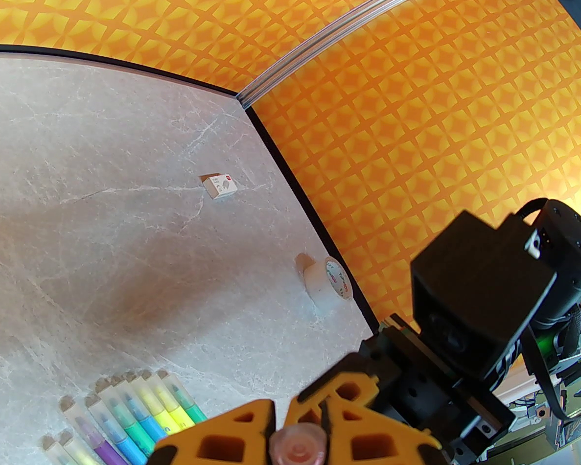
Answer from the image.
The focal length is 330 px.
If you measured straight from the white tape roll seen at [328, 287] to the surface at [504, 309] with a ruler, what would you get?
A. 470 millimeters B. 248 millimeters C. 893 millimeters D. 1694 millimeters
=> A.
The surface at [237, 259] is how far from the camera?
A. 109 millimeters B. 447 millimeters C. 221 millimeters D. 906 millimeters
=> B.
what is distance of the white tape roll seen at [328, 287] to the camera
A. 1176 millimeters B. 542 millimeters C. 798 millimeters
=> B.
How far away does the surface at [304, 202] sit from the point where this was shot?
A. 361 millimeters B. 171 millimeters C. 761 millimeters D. 81 millimeters
=> C.
Give me the depth of the surface at [347, 433].
A. 66 millimeters B. 7 millimeters C. 31 millimeters D. 15 millimeters
=> A.
